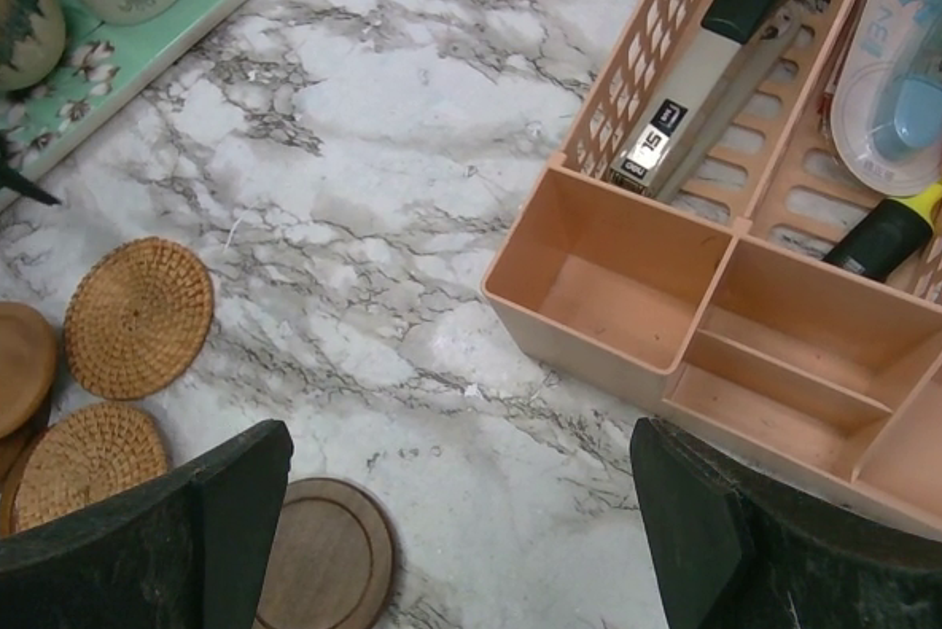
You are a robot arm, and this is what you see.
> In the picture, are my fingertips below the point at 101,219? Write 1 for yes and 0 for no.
1
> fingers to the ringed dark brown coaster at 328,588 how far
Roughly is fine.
approx. 21 centimetres
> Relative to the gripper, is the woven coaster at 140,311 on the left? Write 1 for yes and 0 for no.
1
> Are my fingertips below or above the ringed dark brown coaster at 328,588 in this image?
above
